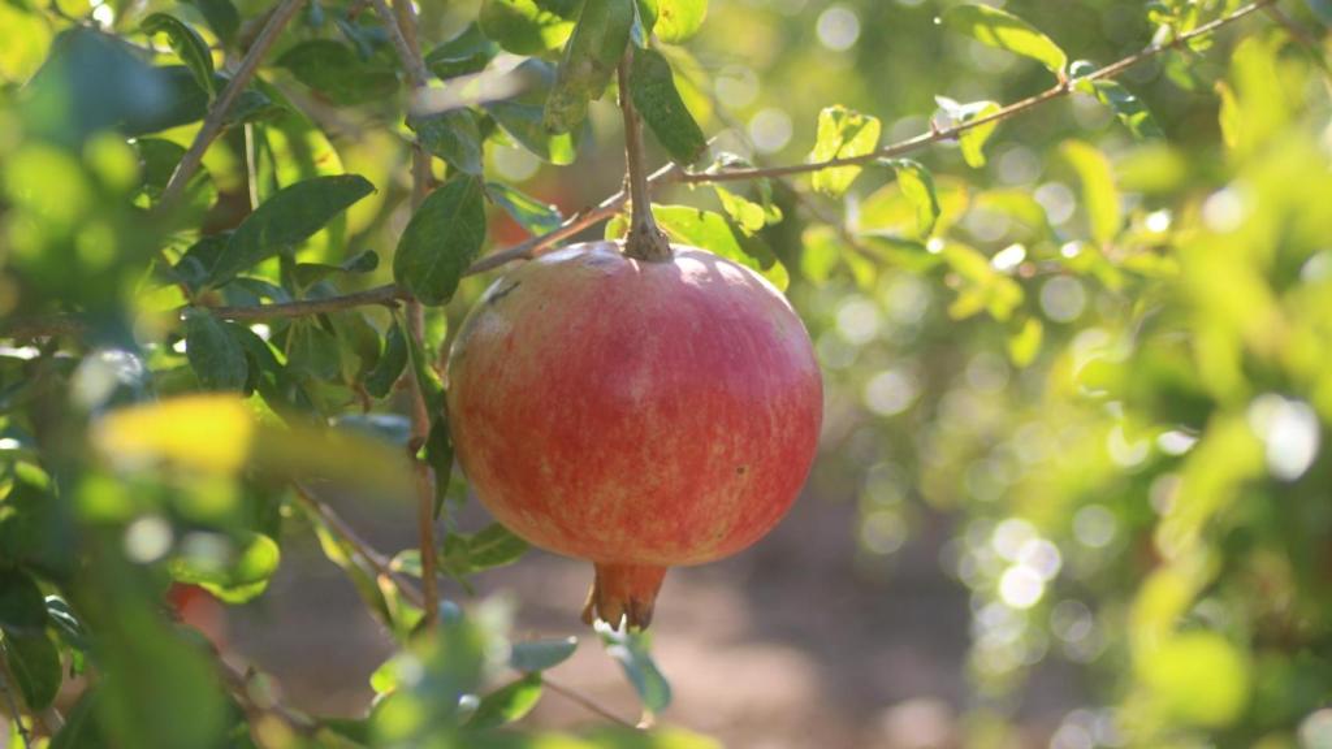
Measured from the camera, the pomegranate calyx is 616 mm away.
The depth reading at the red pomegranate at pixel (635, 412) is 560 mm.
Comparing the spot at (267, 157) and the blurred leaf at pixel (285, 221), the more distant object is the spot at (267, 157).
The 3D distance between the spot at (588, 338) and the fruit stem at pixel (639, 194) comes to 50 mm.
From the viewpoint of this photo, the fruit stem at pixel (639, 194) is 599 mm away.
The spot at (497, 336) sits 582 mm from the camera.
